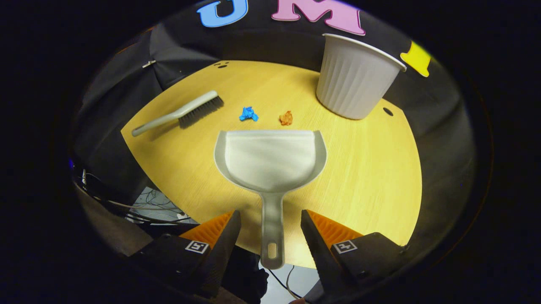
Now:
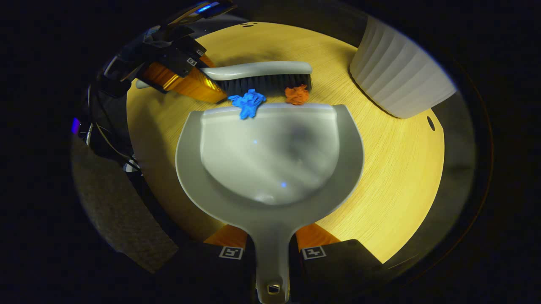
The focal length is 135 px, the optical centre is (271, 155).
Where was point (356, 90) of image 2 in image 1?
[325, 112]
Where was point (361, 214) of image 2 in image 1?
[364, 185]
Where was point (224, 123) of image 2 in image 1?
[252, 149]
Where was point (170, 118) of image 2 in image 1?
[194, 154]
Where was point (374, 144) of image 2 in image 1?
[350, 141]
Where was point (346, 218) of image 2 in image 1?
[356, 190]
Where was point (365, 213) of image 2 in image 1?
[366, 184]
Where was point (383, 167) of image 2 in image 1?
[362, 153]
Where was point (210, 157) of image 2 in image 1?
[251, 174]
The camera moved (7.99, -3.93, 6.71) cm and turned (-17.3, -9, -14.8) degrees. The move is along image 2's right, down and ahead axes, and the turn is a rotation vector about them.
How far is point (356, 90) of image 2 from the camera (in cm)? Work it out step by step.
Same point in image 1: (325, 112)
Lens distortion: too large to triangulate
Depth by eye ~ 18.6 cm
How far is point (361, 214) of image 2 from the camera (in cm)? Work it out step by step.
Same point in image 1: (364, 185)
Lens distortion: too large to triangulate
Depth by eye ~ 14.1 cm
